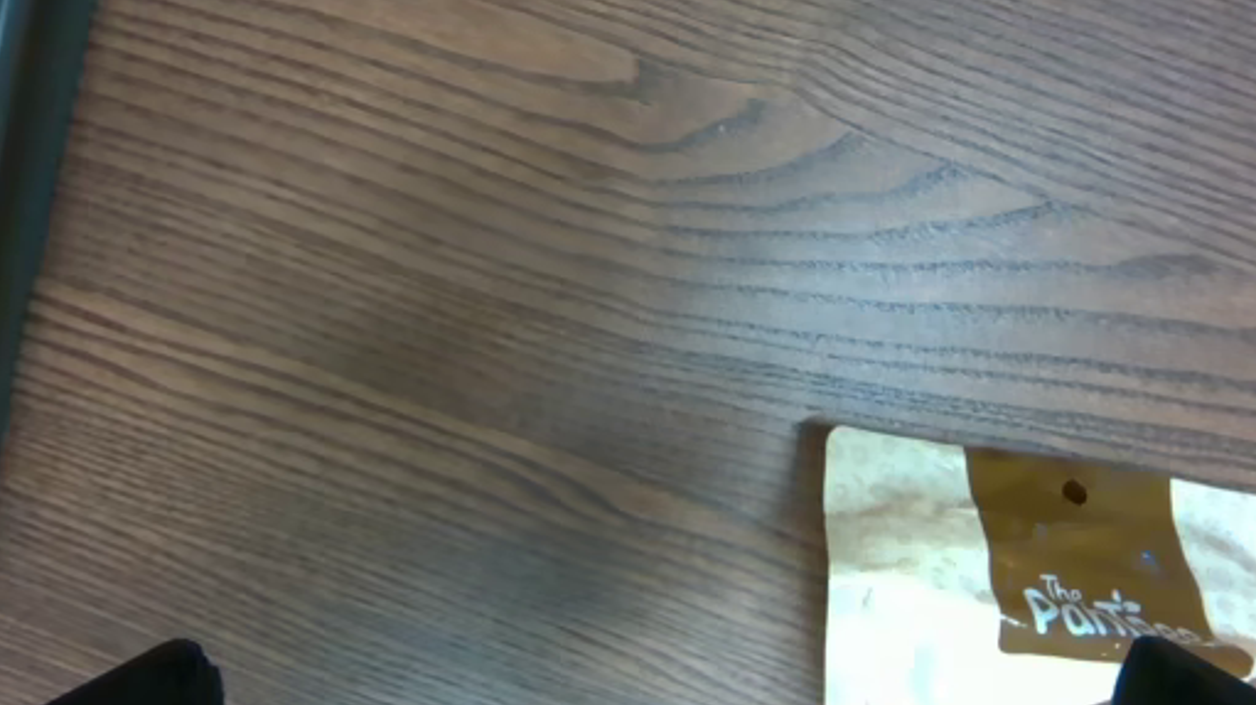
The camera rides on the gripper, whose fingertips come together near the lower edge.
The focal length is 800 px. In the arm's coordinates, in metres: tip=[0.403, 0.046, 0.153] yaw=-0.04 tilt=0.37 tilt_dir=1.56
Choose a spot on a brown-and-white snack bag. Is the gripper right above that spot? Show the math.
Brown-and-white snack bag: pixel (1018, 561)
Spot straight below the gripper: (645, 465)
Error right in the image ≈ 0.114 m
Error up in the image ≈ -0.025 m
Image right, in the arm's axes = (cos(yaw), sin(yaw)) = (cos(-0.04), sin(-0.04)) = (0.999, -0.040)
Image up, in the arm's axes = (-sin(yaw), cos(yaw)) = (0.040, 0.999)
Move = error right * image right + error up * image up = 0.114 * (0.999, -0.040) + (-0.025) * (0.040, 0.999) = (0.113, -0.030) m
Target = tip + move = (0.403, 0.046) + (0.113, -0.030) = (0.516, 0.016) m
Distance to move = sqrt(0.113^2 + (-0.030)^2) = 0.117 m
Lined up (within 0.02 m)? 0.117 >= 0.02, so no
